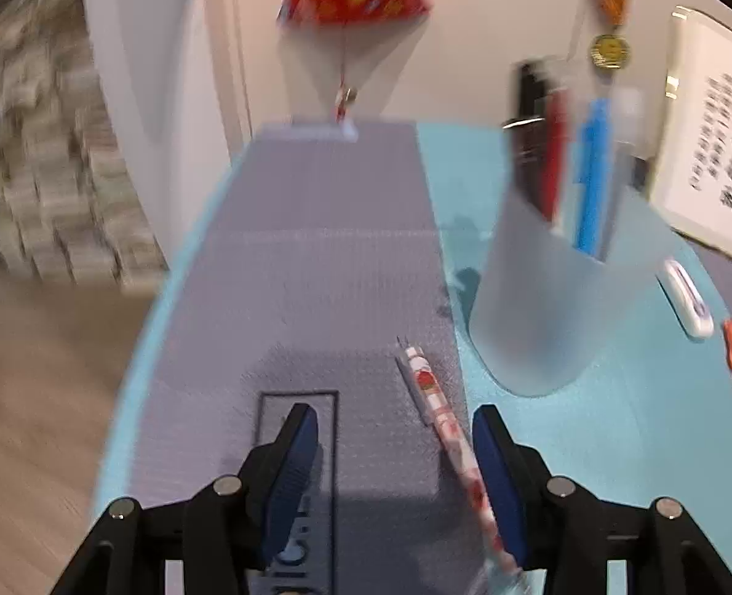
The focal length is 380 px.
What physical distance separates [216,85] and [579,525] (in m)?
0.631

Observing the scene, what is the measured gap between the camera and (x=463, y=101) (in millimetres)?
533

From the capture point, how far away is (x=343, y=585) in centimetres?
11.5

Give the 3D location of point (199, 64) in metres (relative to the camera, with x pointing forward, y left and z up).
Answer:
(0.450, 0.258, 0.350)

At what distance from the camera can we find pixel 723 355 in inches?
6.93

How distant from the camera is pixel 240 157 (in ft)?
1.084

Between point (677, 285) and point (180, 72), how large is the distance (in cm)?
66.6

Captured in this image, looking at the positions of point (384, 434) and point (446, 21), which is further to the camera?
point (446, 21)

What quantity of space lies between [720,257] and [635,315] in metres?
0.181

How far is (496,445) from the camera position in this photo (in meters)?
0.090

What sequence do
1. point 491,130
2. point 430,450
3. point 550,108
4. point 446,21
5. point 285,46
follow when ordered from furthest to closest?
point 285,46 → point 446,21 → point 491,130 → point 430,450 → point 550,108

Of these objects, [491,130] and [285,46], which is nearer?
[491,130]

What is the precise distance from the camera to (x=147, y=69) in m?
0.445

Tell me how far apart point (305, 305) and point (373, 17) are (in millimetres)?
411

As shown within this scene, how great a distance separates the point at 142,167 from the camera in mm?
589

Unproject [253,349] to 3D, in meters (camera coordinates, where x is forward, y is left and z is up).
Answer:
(0.190, 0.059, -0.026)

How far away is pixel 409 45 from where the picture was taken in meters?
0.473

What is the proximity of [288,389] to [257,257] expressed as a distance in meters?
0.098

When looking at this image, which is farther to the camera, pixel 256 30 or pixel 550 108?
pixel 256 30

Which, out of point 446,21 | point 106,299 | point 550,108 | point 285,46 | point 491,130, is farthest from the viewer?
point 106,299

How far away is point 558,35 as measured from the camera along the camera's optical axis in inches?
16.39

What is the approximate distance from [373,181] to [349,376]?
0.576ft

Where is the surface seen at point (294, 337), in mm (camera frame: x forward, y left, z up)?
(195, 37, -21)
